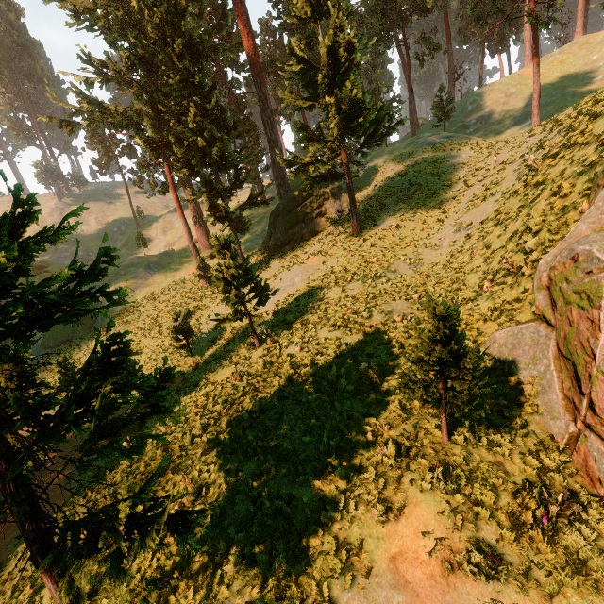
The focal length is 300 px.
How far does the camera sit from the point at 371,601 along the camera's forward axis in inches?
214

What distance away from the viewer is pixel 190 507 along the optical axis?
852 centimetres

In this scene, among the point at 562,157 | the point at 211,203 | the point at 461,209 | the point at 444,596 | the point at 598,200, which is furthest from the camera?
the point at 211,203

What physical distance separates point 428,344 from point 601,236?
180 inches

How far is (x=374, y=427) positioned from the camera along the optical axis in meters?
8.07

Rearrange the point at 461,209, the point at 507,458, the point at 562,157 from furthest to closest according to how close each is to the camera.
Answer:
the point at 461,209 → the point at 562,157 → the point at 507,458

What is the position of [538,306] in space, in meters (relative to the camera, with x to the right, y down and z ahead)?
(6.58, 0.12, 8.41)

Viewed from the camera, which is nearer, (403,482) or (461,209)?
(403,482)

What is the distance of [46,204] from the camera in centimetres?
7338

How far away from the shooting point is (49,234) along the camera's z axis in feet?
18.5

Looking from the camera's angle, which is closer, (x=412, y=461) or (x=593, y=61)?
(x=412, y=461)

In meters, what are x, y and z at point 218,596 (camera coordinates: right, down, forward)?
(-1.75, 6.18, 6.33)

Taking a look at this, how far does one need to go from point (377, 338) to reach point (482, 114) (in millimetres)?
46719

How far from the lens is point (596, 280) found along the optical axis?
20.4ft

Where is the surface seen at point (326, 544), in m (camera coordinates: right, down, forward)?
(0.52, 5.23, 6.53)

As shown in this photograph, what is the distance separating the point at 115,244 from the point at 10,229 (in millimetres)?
69494

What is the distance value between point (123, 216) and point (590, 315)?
8217cm

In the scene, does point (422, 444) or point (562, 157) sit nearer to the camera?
point (422, 444)

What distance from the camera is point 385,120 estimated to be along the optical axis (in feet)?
70.8

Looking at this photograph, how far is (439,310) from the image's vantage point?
19.6 feet

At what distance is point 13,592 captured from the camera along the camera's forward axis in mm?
9391

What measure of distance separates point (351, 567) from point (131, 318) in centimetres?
3106

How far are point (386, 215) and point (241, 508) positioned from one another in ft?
74.2
